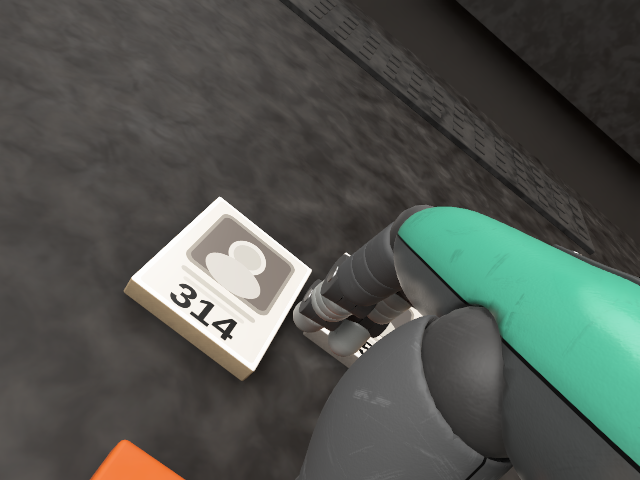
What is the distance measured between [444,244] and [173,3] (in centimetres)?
71.1

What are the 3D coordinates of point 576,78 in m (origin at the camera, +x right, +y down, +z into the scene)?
(0.805, -0.507, 1.474)

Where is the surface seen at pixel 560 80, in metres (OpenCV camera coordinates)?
(0.762, -0.505, 1.489)

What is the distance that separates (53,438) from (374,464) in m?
0.270

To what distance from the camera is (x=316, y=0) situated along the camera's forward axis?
1.026 meters

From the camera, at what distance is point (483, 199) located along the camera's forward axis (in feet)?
3.025

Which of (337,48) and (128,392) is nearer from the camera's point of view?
(128,392)

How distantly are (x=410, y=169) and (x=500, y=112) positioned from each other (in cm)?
105.8

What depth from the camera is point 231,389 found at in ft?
1.228

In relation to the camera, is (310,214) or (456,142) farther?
(456,142)

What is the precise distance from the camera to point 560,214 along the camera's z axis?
1.088 m

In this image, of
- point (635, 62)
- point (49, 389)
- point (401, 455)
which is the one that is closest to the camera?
point (401, 455)

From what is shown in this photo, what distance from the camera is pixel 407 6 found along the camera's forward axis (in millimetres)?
1566

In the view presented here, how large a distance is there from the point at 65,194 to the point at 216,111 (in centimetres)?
24.5

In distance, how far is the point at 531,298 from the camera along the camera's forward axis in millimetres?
88

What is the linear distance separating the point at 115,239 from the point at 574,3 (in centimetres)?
149.5

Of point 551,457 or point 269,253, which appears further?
point 269,253

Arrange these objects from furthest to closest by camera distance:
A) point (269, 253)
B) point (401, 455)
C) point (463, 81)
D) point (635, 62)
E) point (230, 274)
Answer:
1. point (463, 81)
2. point (635, 62)
3. point (269, 253)
4. point (230, 274)
5. point (401, 455)

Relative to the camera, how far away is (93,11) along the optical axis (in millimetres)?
569

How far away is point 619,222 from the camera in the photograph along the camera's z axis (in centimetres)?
181.4

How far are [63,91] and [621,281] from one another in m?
0.510

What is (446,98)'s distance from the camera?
3.739 ft

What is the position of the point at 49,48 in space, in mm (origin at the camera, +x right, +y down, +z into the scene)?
(-281, -199, 488)
